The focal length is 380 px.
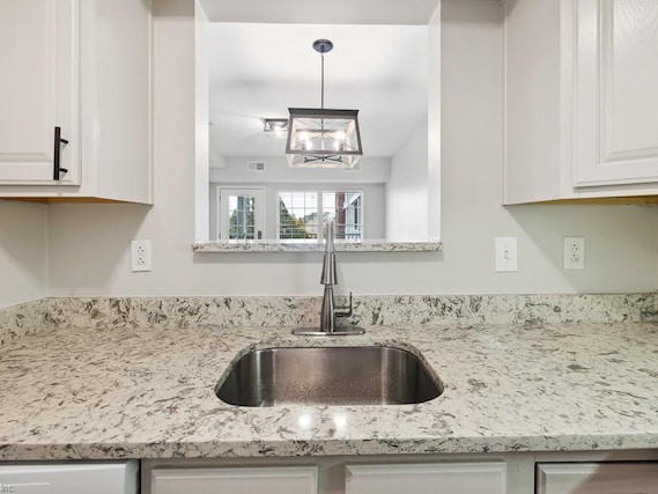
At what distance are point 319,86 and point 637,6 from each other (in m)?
2.97

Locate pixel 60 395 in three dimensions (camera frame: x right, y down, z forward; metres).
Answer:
(-0.56, 0.31, 0.81)

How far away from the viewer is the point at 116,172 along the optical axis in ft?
3.74

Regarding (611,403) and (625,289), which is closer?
(611,403)

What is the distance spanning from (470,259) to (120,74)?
131 centimetres

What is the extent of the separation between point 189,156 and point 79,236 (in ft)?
1.57

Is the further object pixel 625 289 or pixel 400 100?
pixel 400 100

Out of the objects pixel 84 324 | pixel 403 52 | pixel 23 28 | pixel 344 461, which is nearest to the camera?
pixel 344 461

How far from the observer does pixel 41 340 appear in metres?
1.22

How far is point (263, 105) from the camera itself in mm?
4206

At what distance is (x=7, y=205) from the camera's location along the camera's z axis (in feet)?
3.99

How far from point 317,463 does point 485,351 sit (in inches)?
24.1

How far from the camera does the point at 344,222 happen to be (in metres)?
7.51

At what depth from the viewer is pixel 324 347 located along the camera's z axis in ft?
3.99

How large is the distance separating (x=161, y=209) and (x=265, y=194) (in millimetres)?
6083

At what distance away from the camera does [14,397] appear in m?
0.80

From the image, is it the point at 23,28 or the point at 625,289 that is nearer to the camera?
the point at 23,28

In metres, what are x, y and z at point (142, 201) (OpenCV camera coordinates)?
(-0.63, -0.15, 1.31)

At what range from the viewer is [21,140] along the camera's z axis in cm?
99

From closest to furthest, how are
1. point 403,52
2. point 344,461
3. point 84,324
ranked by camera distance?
point 344,461
point 84,324
point 403,52

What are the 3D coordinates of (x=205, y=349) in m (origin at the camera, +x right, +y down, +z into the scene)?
(-0.36, 0.30, 1.12)

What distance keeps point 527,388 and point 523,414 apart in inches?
5.2

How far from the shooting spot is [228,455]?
0.64 meters
